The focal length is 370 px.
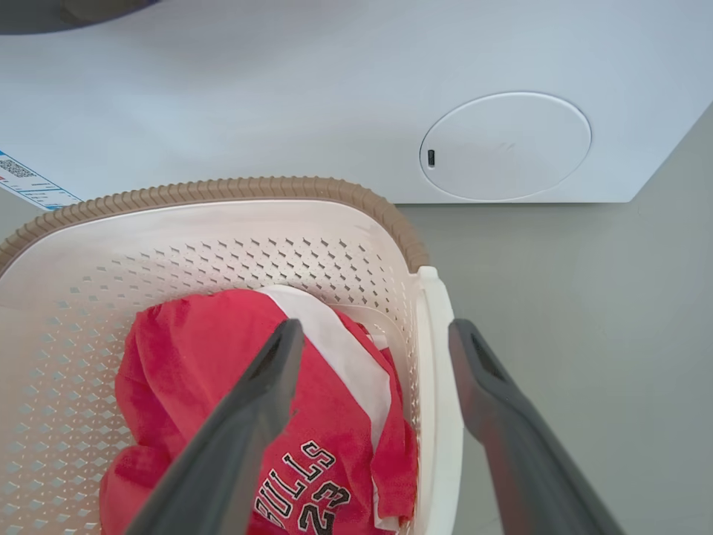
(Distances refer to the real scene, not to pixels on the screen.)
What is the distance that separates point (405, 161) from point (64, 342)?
279 millimetres

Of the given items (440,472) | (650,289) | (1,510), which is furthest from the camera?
(650,289)

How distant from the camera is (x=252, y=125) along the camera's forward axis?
0.783ft

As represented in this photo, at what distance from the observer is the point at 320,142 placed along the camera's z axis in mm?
254

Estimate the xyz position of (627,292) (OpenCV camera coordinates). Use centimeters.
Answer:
(22.1, 2.0, 28.6)

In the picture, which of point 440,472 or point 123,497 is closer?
point 440,472

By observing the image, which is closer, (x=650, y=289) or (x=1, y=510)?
(x=1, y=510)

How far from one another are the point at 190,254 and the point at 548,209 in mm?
296

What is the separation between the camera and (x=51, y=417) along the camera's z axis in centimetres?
24.9

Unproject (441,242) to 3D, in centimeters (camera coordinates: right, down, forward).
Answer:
(7.8, -2.2, 32.9)

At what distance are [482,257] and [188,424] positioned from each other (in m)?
0.26

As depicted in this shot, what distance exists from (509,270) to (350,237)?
0.17m

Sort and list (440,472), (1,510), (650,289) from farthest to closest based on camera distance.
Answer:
(650,289) → (1,510) → (440,472)

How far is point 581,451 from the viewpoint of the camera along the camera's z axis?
256 millimetres

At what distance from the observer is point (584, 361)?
276mm

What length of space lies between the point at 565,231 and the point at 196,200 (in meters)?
0.29

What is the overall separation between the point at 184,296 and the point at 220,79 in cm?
16.7

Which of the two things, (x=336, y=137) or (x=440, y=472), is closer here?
(x=440, y=472)

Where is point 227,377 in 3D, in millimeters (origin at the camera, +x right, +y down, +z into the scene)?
(-82, 71, 236)

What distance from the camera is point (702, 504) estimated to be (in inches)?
9.11

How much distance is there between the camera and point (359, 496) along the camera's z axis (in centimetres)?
21.0

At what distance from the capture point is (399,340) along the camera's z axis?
266 mm

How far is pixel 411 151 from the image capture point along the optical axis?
26.1 cm
